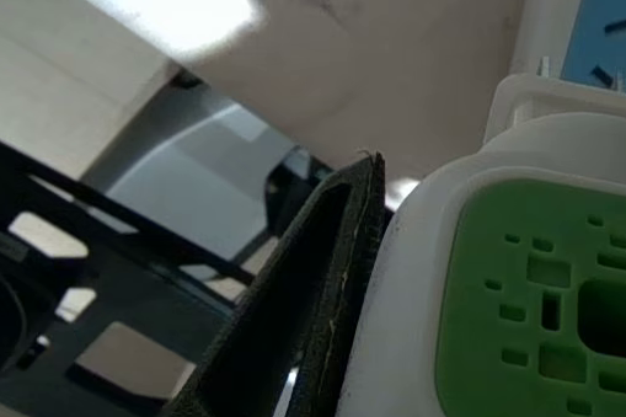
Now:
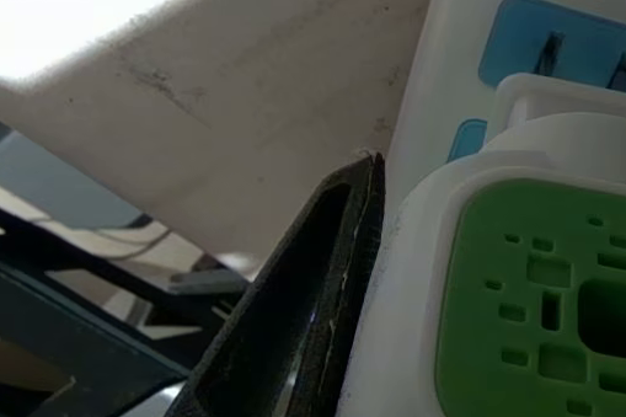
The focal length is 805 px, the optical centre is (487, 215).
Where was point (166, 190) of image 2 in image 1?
[316, 110]
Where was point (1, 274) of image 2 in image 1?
[142, 269]
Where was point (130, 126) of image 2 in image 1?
[299, 42]
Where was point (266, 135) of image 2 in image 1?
[409, 42]
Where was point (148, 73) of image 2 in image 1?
out of view
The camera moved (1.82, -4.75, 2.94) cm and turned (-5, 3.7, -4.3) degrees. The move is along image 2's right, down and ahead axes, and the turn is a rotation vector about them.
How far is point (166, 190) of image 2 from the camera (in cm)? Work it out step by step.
Same point in image 1: (316, 110)
Lens distortion: small
With the camera's turn undone = (316, 110) rotated by (5, -3.7, 4.3) degrees = (269, 20)
Disparity in y = 20 - 190 = -170 px
Pixels from centre = 20 - 215 = -195 px
Depth = (focal length * move down - pixels from centre * move ahead) / disparity = (805 * (-4.75) - (-195) * 2.94) / (-170) = (-3823.75 - (-573.3)) / (-170) = -3250.45 / (-170) = 19.1 cm
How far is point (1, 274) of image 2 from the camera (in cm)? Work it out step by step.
Same point in image 1: (142, 269)
Lens distortion: small
With the camera's turn undone = (142, 269) rotated by (5, -3.7, 4.3) degrees = (78, 171)
Disparity in y = 171 - 274 = -103 px
Pixels from centre = 171 - 215 = -44 px
Depth = (focal length * move down - pixels from centre * move ahead) / disparity = (805 * (-4.75) - (-44) * 2.94) / (-103) = (-3823.75 - (-129.36)) / (-103) = -3694.39 / (-103) = 35.9 cm
